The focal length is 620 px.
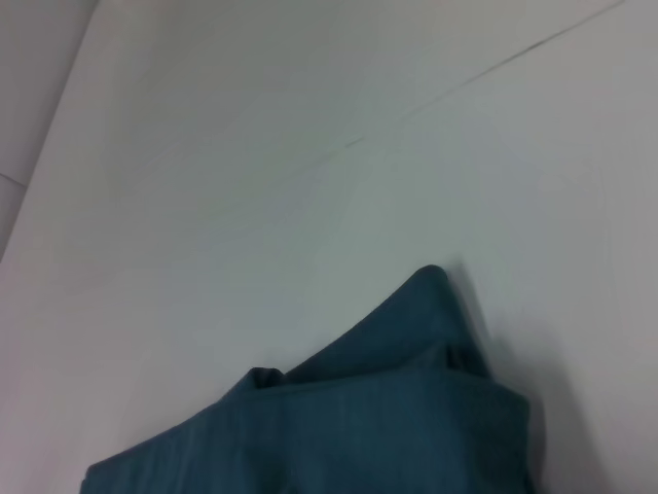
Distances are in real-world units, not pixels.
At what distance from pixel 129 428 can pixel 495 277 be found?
269 millimetres

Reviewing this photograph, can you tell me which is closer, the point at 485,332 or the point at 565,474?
the point at 565,474

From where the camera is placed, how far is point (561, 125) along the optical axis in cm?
27.4

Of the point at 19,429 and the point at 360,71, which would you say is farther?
the point at 19,429

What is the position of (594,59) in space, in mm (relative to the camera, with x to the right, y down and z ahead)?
(115, -84, 278)

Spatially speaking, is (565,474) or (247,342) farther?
(247,342)

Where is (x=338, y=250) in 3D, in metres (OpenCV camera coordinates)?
(0.002, 0.000, 0.340)

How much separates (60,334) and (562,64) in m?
0.46

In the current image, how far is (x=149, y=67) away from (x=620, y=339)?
0.62m

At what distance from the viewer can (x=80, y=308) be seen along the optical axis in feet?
1.80

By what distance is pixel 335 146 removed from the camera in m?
0.39

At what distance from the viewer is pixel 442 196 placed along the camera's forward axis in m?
0.30

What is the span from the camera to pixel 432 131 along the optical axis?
330mm

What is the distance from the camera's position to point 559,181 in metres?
0.26

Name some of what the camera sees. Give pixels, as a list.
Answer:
- shirt [411, 413]

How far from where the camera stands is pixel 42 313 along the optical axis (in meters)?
0.60

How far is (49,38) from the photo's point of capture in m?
0.94

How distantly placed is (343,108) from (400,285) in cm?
15.0
